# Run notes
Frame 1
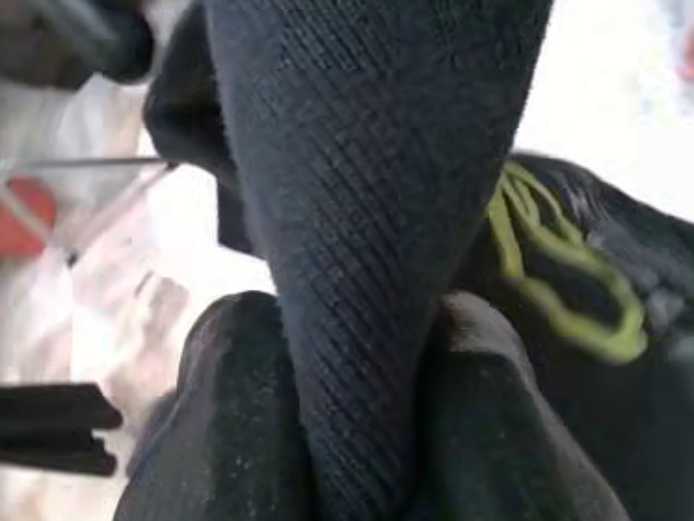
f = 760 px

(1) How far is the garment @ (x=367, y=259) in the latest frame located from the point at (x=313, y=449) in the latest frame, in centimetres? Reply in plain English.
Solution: Estimated: 1.6 centimeters.
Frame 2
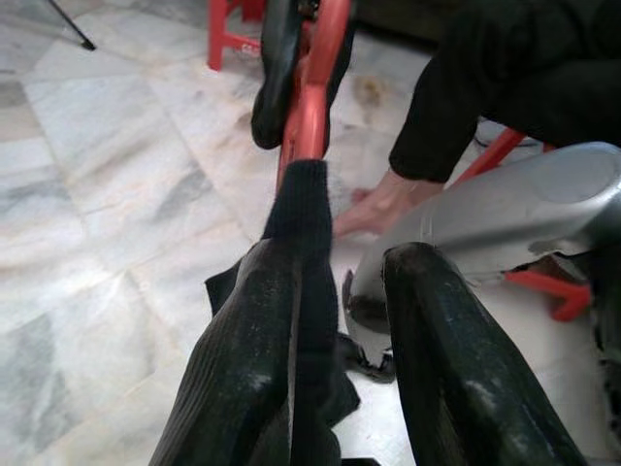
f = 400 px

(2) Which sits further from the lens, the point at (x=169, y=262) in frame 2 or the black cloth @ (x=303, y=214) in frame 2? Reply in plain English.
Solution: The point at (x=169, y=262) in frame 2, it's more distant.
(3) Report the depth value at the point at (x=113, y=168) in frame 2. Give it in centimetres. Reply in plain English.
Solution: 102.2 centimeters.
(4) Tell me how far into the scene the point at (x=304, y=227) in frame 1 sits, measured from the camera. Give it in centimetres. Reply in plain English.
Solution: Around 6.0 centimeters.
